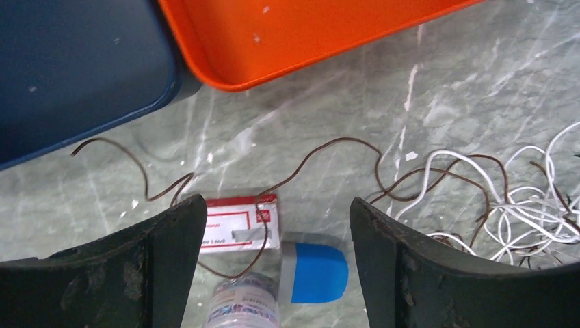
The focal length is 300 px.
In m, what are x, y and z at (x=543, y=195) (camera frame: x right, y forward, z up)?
(0.202, 0.232, -0.024)

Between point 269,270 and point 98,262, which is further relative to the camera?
point 269,270

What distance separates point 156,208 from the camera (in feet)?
0.716

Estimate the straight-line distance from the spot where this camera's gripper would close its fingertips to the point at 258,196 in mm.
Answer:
67

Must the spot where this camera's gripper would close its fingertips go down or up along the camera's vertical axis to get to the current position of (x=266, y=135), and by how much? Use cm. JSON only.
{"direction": "up", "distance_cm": 3.8}

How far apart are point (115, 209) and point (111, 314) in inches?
6.68

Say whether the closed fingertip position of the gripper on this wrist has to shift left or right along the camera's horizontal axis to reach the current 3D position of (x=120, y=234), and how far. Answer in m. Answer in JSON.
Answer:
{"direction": "left", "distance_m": 0.047}

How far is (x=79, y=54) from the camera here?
0.181 m

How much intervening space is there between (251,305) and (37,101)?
0.195 meters

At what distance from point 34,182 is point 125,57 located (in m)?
0.114

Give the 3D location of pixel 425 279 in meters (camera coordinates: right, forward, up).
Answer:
(0.032, 0.068, -0.026)

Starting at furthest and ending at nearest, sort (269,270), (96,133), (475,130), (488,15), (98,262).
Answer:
1. (269,270)
2. (475,130)
3. (488,15)
4. (96,133)
5. (98,262)

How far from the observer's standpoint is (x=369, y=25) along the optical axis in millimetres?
184

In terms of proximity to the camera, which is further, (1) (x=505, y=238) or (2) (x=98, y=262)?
(1) (x=505, y=238)

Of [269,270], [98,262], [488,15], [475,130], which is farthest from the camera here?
[269,270]

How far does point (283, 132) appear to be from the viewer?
0.205 metres

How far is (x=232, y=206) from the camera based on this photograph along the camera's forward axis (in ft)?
0.672

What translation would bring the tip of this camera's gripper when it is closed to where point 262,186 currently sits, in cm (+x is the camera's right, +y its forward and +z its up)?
(-1.4, 6.8, 0.2)

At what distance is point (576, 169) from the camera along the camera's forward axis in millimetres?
226

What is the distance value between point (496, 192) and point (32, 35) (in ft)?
1.103

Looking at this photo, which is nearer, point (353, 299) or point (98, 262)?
point (98, 262)

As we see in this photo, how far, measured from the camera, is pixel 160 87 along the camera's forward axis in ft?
0.620

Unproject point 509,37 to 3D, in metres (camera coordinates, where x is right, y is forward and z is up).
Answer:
(0.146, 0.193, 0.085)

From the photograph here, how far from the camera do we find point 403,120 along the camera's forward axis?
20.7cm

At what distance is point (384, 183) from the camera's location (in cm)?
22.1

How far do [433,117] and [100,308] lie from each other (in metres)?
0.213

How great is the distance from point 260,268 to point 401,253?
17.6cm
